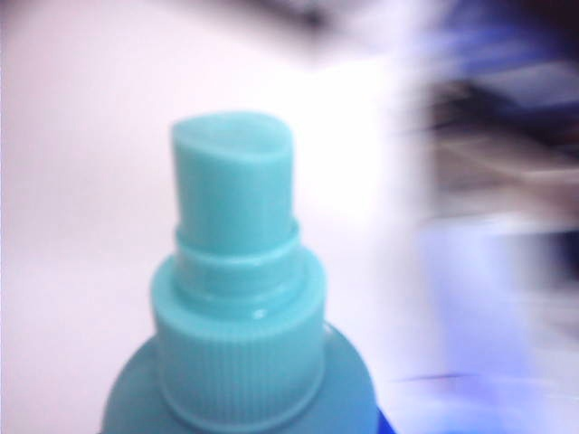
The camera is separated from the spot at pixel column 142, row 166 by 26.3 centimeters.
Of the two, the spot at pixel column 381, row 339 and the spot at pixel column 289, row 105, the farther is the spot at pixel column 289, row 105.
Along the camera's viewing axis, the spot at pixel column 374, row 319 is 27.6 centimeters out.
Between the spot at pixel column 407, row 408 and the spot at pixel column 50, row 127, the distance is 27.9 centimeters.
